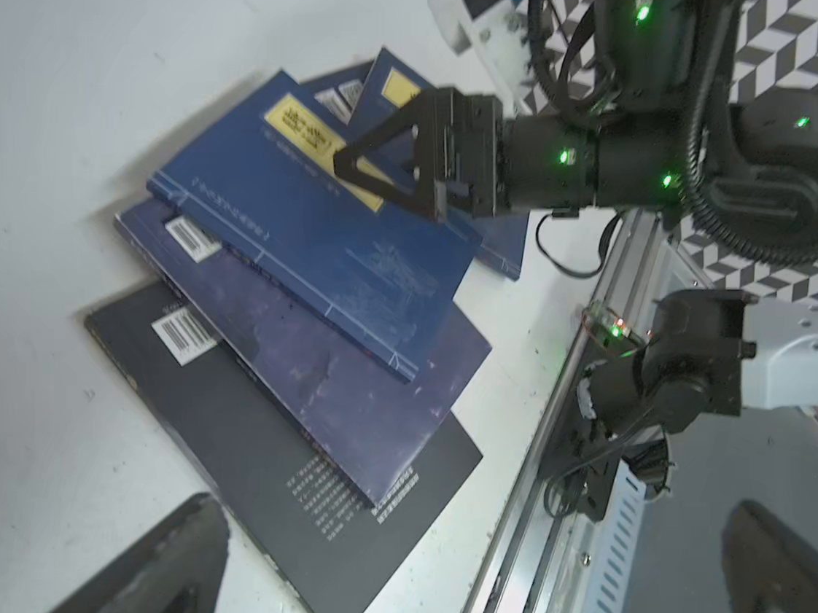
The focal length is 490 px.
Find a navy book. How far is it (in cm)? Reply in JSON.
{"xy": [367, 264], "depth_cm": 33.7}
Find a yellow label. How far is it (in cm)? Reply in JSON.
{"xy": [289, 119], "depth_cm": 34.8}
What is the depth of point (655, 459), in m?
0.381
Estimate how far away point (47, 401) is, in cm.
25.0
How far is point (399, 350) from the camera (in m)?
0.328
